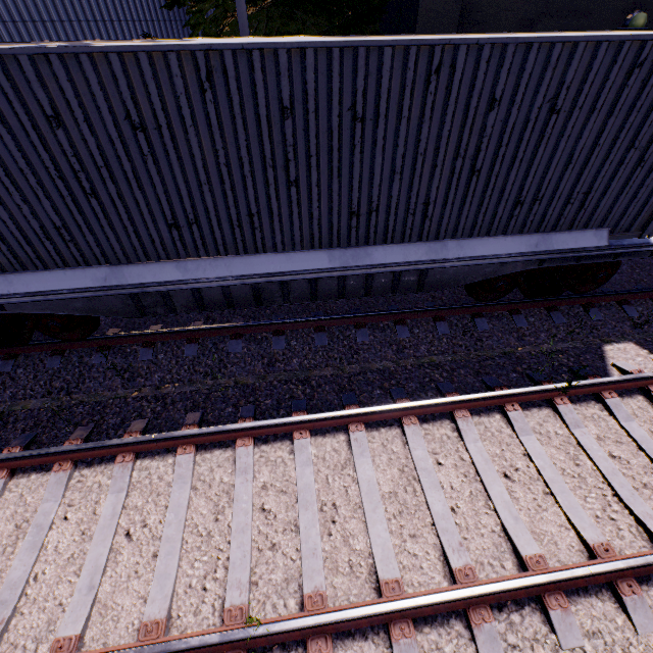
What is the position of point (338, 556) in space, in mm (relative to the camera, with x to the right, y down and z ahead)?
(127, 2498, 3545)

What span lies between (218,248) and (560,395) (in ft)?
18.1

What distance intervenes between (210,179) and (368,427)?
3.94 metres

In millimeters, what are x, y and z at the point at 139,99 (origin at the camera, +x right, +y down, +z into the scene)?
(-2026, -2457, 3533)

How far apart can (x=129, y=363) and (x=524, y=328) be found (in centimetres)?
725

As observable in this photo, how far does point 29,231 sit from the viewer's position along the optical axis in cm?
430

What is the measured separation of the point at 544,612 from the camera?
316 centimetres

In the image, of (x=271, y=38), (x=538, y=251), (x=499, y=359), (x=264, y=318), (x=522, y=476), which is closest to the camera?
(x=522, y=476)

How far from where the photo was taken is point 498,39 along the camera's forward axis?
3547 mm

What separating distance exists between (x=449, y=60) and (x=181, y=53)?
2881 mm

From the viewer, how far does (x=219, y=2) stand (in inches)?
279

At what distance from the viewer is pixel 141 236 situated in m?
4.54

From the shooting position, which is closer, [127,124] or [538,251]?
[127,124]

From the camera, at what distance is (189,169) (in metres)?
4.05

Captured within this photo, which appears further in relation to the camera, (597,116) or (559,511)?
(597,116)

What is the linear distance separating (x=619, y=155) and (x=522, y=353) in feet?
10.5

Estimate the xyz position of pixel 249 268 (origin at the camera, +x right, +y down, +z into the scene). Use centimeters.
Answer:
(-115, -86, 489)

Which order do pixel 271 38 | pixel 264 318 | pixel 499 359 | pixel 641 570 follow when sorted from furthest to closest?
1. pixel 264 318
2. pixel 499 359
3. pixel 271 38
4. pixel 641 570

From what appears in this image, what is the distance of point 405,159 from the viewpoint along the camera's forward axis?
430 centimetres

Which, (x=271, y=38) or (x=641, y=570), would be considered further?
(x=271, y=38)

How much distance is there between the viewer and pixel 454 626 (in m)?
3.10

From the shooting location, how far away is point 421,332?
6.14 m

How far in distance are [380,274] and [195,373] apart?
11.5 ft
